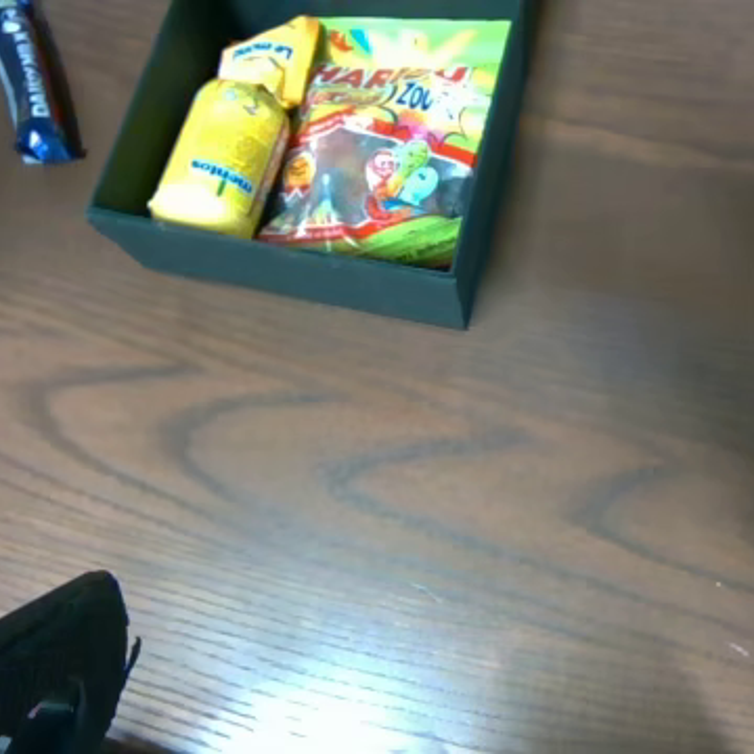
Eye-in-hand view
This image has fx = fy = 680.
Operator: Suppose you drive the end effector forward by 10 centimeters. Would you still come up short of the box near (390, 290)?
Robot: Yes
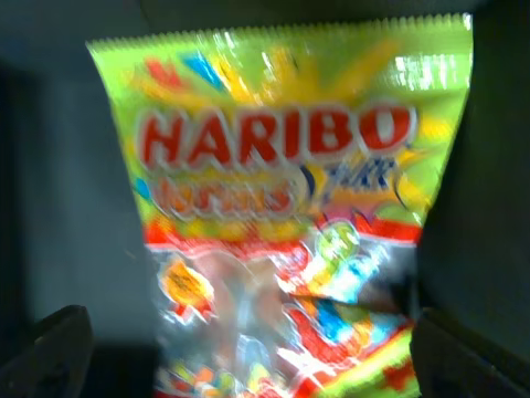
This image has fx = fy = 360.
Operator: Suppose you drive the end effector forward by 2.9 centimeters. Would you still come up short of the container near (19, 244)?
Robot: Yes
